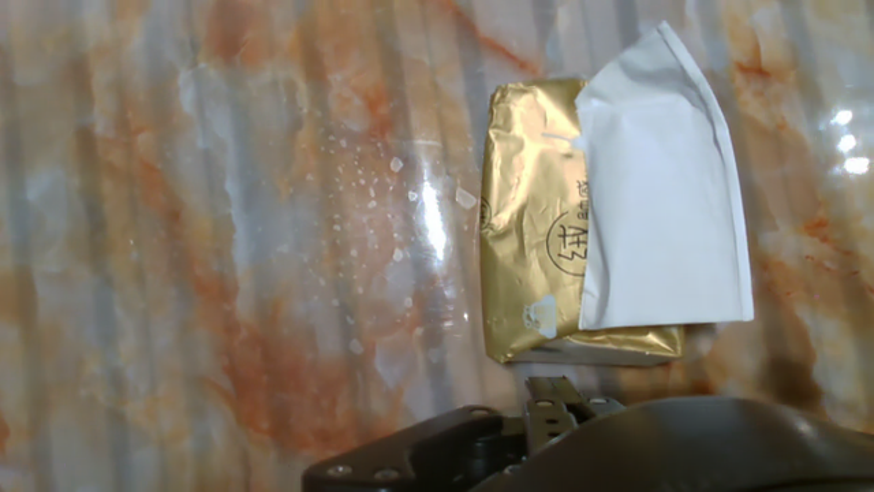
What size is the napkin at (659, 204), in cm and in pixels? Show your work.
Real size: about 12.3 cm
Endpoints: (650, 32), (666, 323)
Apparent size = sqrt((666 - 650)^2 + (323 - 32)^2) = 291 px
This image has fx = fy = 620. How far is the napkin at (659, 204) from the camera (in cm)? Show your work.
Distance = focal length * real size / apparent size = 620 * 12.3 / 291 = 26.2 cm
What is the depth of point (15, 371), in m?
0.352
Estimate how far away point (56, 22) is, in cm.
36.9
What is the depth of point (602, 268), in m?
0.275
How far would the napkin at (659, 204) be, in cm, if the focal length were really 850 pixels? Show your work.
Distance = focal length * real size / apparent size = 850 * 12.3 / 291 = 35.9 cm
